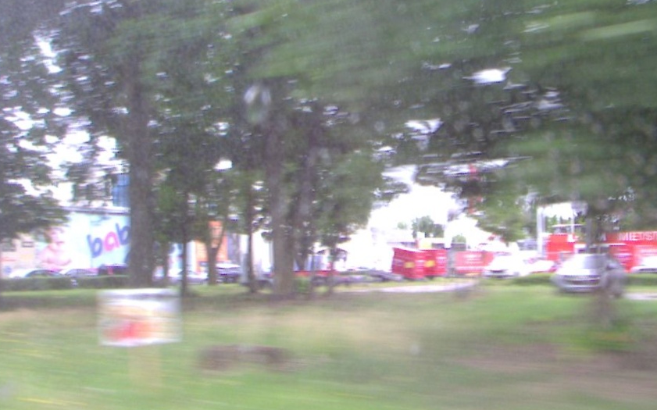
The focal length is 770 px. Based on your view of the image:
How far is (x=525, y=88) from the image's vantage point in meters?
6.14

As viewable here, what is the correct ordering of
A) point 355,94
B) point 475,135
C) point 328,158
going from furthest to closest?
point 328,158 > point 475,135 > point 355,94

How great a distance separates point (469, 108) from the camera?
8340mm

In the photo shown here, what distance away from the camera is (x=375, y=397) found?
25.3 feet

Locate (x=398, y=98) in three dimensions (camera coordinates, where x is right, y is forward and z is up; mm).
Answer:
(680, 7403, 970)

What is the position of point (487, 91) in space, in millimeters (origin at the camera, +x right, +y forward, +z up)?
(1378, 6603, 931)

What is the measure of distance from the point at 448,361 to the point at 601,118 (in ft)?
15.4

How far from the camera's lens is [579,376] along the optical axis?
28.3 feet

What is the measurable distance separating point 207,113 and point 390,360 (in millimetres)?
19787

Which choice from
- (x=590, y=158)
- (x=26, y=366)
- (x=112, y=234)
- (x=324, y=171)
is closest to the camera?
(x=590, y=158)

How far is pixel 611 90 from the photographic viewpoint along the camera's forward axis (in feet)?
19.5

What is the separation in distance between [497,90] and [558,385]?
343cm

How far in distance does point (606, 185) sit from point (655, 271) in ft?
118

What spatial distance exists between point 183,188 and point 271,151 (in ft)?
26.6

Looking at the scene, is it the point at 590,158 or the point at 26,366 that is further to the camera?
the point at 26,366

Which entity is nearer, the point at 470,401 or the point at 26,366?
the point at 470,401

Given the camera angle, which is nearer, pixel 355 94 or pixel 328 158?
pixel 355 94

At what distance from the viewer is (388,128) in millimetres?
8067

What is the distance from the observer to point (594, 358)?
8.85m

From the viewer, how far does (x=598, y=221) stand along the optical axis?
8.78 metres

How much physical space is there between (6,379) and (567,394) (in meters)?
5.69

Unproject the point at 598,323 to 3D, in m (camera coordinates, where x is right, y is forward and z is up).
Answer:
(3.21, 8.79, -1.35)

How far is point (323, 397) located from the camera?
24.3 ft
